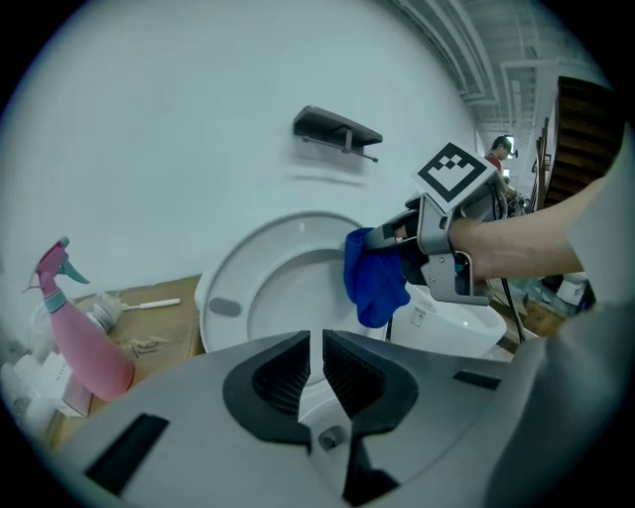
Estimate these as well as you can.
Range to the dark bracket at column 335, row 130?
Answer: 15.8 inches
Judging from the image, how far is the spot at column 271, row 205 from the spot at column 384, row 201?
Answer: 20.0 inches
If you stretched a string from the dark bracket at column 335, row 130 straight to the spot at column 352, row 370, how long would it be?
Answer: 22.7 inches
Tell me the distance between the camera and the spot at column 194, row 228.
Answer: 13.2 inches
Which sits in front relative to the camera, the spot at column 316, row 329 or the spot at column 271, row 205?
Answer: the spot at column 316, row 329
